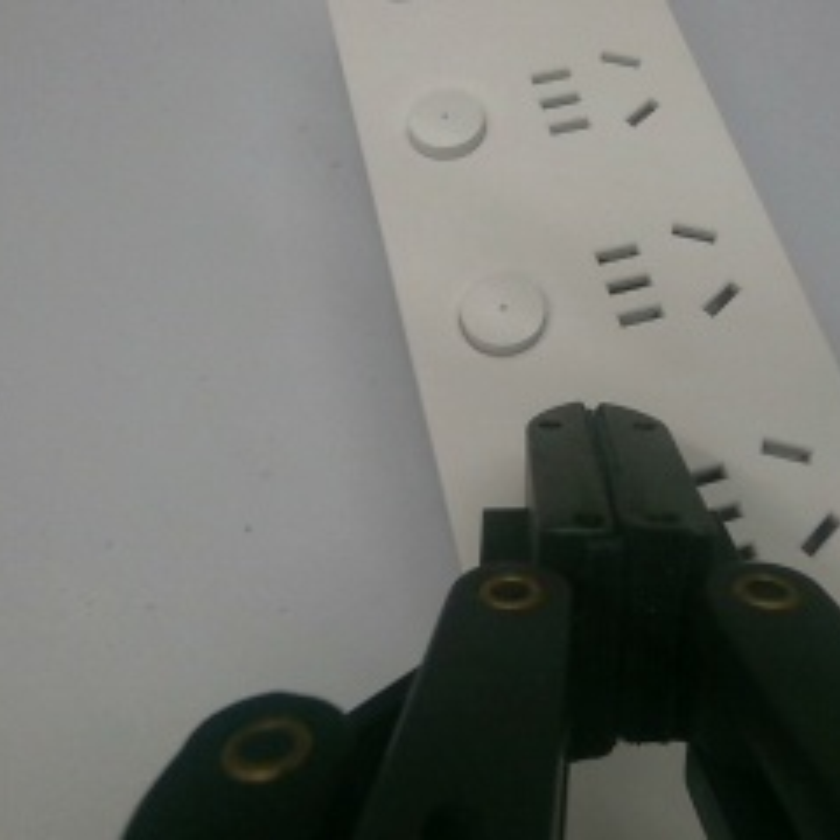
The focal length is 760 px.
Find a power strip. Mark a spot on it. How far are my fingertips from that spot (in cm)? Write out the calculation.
Where the fingertips would meet: at (566, 463), depth ≈ 11.2 cm
Power strip: at (596, 288), depth ≈ 12.9 cm
Ahead = object depth - fingertip depth = 12.9 - 11.2 = 1.7 cm
Right of the fingertips ≈ 0.6 cm
Down from the fingertips ≈ -2.9 cm
Straight-line distance = √(ahead² + right² + down²) = √(1.7² + 0.6² + (-2.9)²) = 3.4 cm
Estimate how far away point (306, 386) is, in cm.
15.8
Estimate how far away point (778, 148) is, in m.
0.179
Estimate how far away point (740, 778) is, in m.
0.067
